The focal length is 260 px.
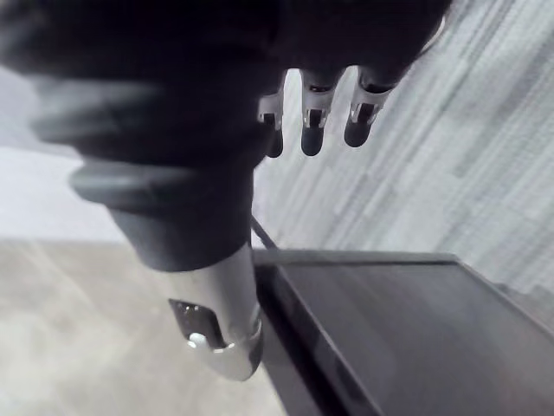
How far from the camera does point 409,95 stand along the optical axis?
0.711 metres

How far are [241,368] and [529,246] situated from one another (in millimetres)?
638

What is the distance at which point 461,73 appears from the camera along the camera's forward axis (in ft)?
2.018

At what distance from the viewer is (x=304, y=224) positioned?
3.327 ft

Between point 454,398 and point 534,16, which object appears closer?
point 454,398

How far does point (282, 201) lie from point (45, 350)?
0.865m

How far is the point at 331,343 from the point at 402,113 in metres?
0.762

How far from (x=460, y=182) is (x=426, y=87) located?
26.9 cm

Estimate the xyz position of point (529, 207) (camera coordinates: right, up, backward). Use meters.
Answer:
(0.506, 0.019, -0.501)

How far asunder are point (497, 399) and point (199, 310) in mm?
222

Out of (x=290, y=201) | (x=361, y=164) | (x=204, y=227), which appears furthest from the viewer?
(x=290, y=201)

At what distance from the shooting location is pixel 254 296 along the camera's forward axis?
0.099 m

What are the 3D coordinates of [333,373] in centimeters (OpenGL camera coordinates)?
(3.1, -7.6, -12.6)

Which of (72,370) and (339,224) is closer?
(72,370)

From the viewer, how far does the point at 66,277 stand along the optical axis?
774 mm

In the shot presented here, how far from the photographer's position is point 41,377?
51.9 cm

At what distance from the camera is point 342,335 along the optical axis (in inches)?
6.04

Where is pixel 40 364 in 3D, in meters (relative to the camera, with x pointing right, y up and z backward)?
(-0.481, -0.309, -0.540)

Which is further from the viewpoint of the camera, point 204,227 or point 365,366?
point 365,366

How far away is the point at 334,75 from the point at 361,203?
0.763 metres

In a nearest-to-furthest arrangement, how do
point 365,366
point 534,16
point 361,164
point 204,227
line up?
point 204,227
point 365,366
point 534,16
point 361,164

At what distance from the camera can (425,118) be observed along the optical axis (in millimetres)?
675

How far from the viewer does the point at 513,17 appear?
536 mm
